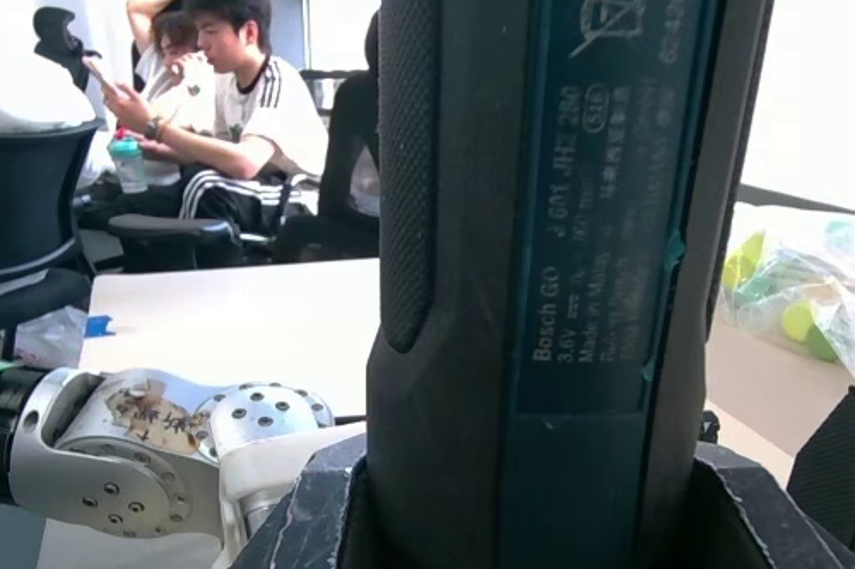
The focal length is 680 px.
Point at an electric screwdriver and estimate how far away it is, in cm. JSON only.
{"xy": [565, 111], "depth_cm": 5.5}
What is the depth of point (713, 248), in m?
0.062
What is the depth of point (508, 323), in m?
0.059
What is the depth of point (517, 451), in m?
0.063
